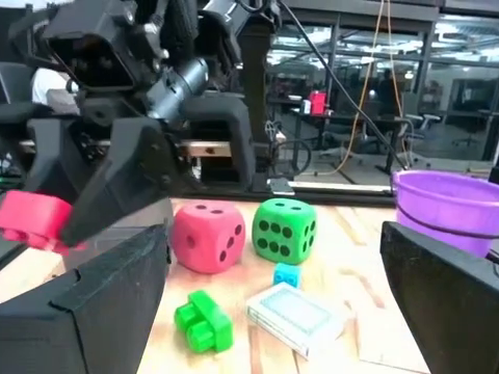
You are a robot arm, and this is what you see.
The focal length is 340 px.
**Suppose the image is rotated so its left edge becomes the top edge. Would the green die seen at column 285, row 217 be below or above the red die seen at column 208, row 223?**
below

**Going sideways from the right border of the picture to the green die seen at column 285, row 217, would the path cross the red die seen at column 208, row 223's horizontal position?**
no

**If you swept your eyes down from the top edge of the picture, which of the green brick seen at column 204, row 323 or the green die seen at column 285, row 217 would you come to first?**
the green die

**In a depth visualization where nearer surfaces are drawn brighter, which would appear darker, the green die seen at column 285, row 217 or the green brick seen at column 204, row 323?**
the green die

**If y increases upward from the bottom of the image, is the y of the red die seen at column 208, row 223 minus the y of the green brick seen at column 204, row 323 positive or negative?**
positive

